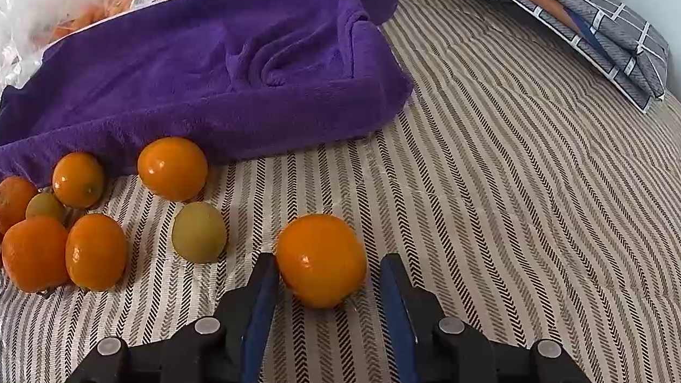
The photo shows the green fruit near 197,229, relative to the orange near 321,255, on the left.
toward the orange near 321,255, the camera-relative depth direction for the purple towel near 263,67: closer
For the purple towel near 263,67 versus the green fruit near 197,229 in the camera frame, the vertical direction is up.
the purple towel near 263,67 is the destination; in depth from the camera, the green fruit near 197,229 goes farther
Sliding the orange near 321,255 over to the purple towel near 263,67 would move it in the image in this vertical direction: up.
